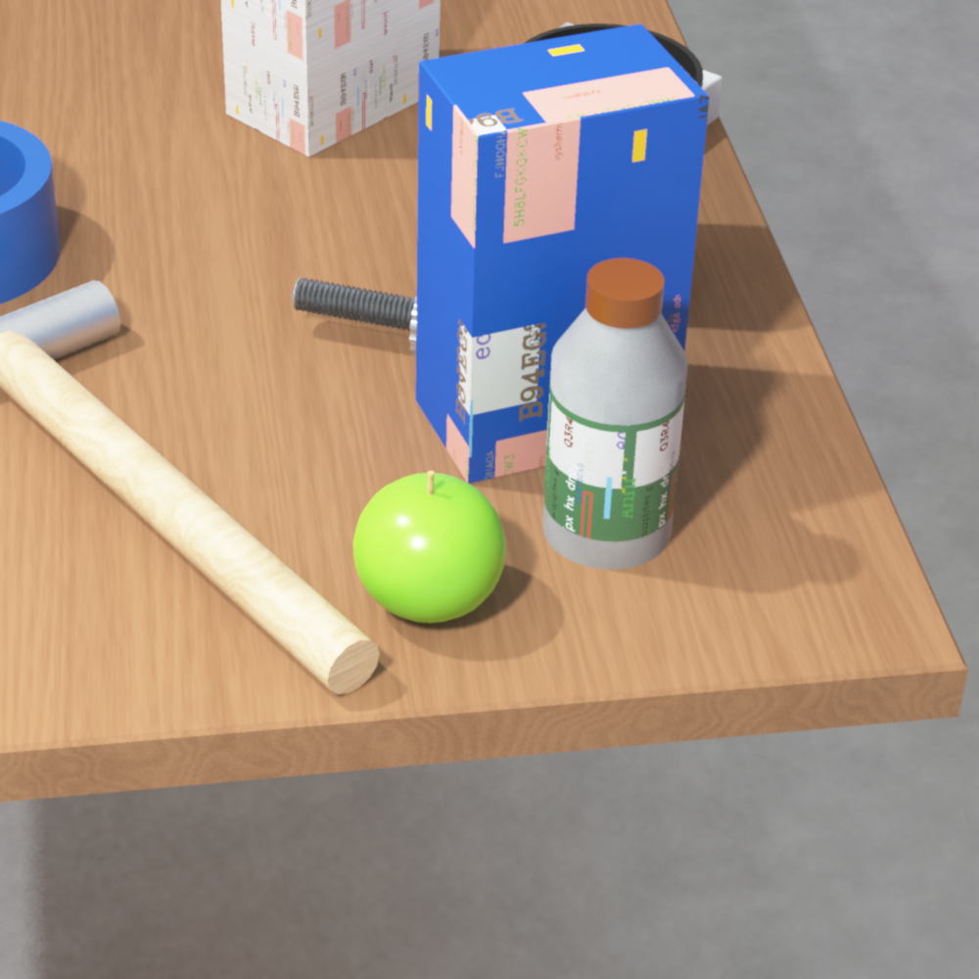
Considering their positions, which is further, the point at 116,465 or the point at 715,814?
the point at 715,814

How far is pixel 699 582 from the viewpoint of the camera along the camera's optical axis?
3.225 feet

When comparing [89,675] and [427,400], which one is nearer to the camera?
[89,675]

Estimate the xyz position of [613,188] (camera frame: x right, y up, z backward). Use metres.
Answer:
(0.050, 0.121, -0.962)

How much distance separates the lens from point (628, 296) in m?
0.92

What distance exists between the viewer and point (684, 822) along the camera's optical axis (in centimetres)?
178.2

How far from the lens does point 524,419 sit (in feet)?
3.34

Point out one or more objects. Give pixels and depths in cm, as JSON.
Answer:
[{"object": "bottle", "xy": [615, 423], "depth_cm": 94.1}]

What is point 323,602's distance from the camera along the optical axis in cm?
93.1

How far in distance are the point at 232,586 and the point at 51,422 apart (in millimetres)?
136

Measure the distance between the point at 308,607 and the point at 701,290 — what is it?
31.7cm

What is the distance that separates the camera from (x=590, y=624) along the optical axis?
3.152 feet

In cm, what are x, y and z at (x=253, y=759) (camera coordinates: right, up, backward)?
(-9.1, -10.4, -92.0)

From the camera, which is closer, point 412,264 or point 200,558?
point 200,558

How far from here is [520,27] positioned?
53.36 inches

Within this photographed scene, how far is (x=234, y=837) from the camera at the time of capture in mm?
1758

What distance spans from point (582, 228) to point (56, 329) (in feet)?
0.85

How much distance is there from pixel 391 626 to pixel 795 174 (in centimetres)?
164.6
